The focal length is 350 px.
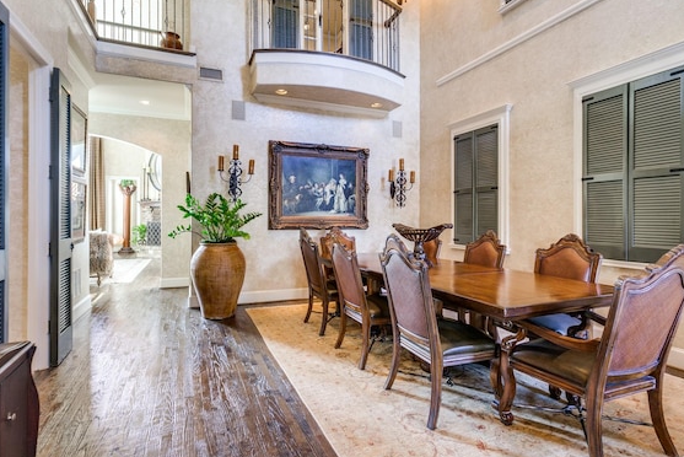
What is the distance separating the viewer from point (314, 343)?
131 inches

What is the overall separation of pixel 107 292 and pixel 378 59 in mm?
5606

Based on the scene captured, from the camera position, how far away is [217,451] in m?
1.79

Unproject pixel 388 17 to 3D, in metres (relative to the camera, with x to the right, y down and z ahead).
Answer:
(0.75, -3.42, 5.62)

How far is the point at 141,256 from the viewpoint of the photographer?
9.70 meters

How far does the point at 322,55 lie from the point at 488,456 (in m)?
4.39

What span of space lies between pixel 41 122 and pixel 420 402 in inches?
134

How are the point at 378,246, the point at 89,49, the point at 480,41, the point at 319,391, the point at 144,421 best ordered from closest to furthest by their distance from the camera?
the point at 144,421 → the point at 319,391 → the point at 89,49 → the point at 480,41 → the point at 378,246

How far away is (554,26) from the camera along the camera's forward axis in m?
3.85

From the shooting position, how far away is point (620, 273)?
3.41 m

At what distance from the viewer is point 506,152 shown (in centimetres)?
439

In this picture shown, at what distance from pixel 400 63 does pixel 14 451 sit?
20.0 feet

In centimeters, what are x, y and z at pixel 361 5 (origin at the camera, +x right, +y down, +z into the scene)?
(30, -356, 548)

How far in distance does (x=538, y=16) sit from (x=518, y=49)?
36cm

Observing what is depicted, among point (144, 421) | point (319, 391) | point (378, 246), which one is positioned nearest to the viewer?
point (144, 421)

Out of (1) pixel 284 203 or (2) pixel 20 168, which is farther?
(1) pixel 284 203

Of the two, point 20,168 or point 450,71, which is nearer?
point 20,168

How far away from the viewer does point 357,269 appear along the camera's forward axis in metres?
2.68

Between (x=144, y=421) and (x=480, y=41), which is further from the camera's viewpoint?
(x=480, y=41)

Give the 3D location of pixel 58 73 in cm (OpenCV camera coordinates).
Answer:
(-227, -124, 265)

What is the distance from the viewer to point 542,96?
3983mm

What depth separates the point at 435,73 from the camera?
5513 millimetres

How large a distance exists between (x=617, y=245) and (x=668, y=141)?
0.96 metres
